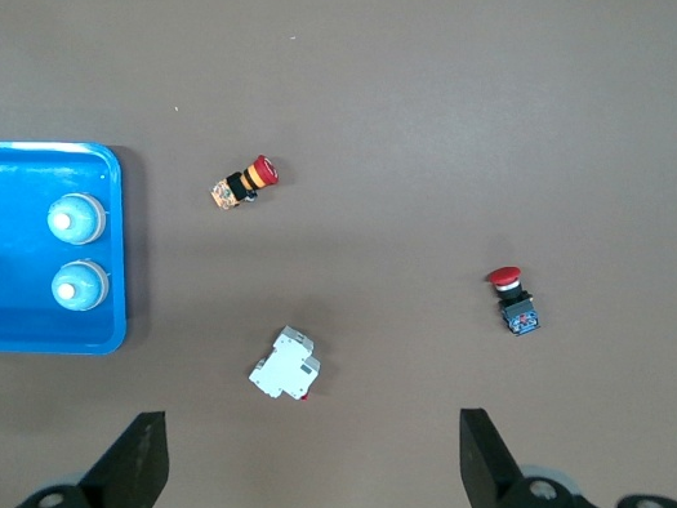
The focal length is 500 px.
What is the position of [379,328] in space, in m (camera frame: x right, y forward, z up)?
(0.053, 0.638, -0.094)

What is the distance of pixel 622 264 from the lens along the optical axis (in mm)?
607

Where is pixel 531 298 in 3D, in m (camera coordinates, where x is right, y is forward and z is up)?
(0.241, 0.620, -0.055)

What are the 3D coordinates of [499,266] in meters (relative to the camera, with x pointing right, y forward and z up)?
(0.200, 0.617, -0.015)

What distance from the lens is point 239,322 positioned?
64.8 cm

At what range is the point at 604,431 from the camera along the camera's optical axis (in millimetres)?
641

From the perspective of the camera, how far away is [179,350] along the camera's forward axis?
65.8cm

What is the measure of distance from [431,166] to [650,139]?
0.863 ft

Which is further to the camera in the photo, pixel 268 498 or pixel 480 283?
pixel 268 498

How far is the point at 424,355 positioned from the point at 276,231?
24.5 centimetres

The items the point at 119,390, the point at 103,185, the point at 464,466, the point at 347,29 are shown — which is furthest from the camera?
the point at 119,390

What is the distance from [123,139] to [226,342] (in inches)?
11.30

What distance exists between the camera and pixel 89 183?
62.9 centimetres

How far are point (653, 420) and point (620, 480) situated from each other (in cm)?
9.0

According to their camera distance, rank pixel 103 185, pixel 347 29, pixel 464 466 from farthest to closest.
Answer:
1. pixel 103 185
2. pixel 347 29
3. pixel 464 466

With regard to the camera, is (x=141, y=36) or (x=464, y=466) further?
(x=141, y=36)

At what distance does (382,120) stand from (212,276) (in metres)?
0.29

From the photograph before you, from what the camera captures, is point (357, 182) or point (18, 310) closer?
point (357, 182)

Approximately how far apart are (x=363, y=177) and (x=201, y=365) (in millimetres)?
322

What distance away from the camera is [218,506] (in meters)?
0.69

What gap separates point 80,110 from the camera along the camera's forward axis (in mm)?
618

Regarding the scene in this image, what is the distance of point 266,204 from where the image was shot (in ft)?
2.04

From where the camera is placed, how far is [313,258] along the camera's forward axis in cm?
62.9
